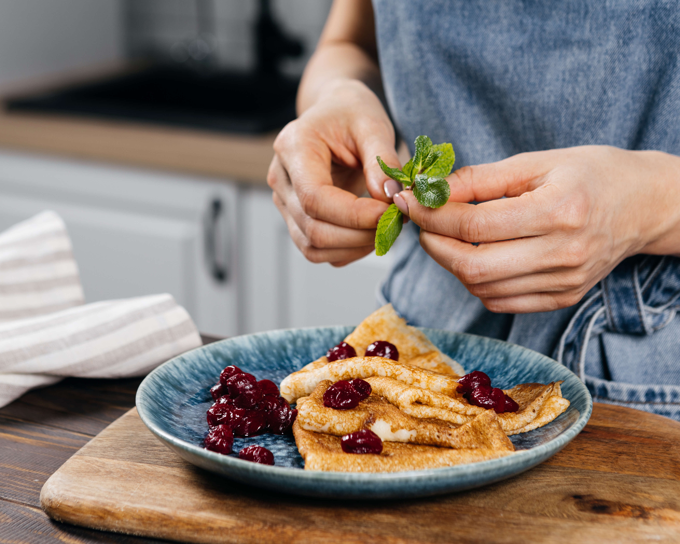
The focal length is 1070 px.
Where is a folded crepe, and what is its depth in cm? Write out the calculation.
Position in the image: (399, 423)
Endpoints: (297, 409), (511, 443)
Size in pixels = √((511 − 297)² + (443 − 409)²) = 217 px
Physical size ≈ 12.0 cm
Distance = focal length × physical size ÷ size in pixels = 1070 × 12.0 ÷ 217 = 59.2 cm
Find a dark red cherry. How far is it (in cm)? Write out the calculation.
Position in the image: (361, 443)
Endpoints: (340, 443), (381, 443)
Size in pixels = 381 − 340 = 41 px
Physical size ≈ 2.2 cm
Distance = focal length × physical size ÷ size in pixels = 1070 × 2.2 ÷ 41 = 57.4 cm
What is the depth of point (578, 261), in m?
0.649
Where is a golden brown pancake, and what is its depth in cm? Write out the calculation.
Position in the image: (385, 460)
Endpoints: (297, 446), (509, 454)
Size in pixels = √((509 − 297)² + (454 − 446)²) = 212 px
Physical size ≈ 11.1 cm
Distance = focal length × physical size ÷ size in pixels = 1070 × 11.1 ÷ 212 = 56.0 cm
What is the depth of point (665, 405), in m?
0.759
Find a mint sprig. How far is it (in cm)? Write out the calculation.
Position in the image: (421, 185)
Endpoints: (375, 253), (443, 144)
Size in pixels = √((443 − 375)² + (253 − 144)²) = 128 px
Physical size ≈ 8.0 cm
Distance = focal length × physical size ÷ size in pixels = 1070 × 8.0 ÷ 128 = 66.9 cm
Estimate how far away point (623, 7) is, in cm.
75.1
